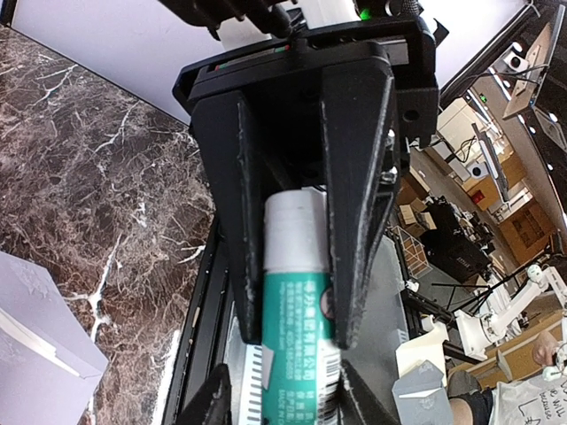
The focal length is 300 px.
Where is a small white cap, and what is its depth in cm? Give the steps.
Location: (296, 212)
Opposite edges: (296, 190), (296, 272)
Span in pixels = 272 - 190 = 82 px
Physical span: about 2.3 cm
Distance = focal length * physical span / span in pixels = 300 * 2.3 / 82 = 8.4 cm
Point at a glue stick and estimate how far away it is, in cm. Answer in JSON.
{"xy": [299, 353], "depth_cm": 7.4}
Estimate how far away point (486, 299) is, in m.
2.81
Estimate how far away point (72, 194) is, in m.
0.35
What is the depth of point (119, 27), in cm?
51.2
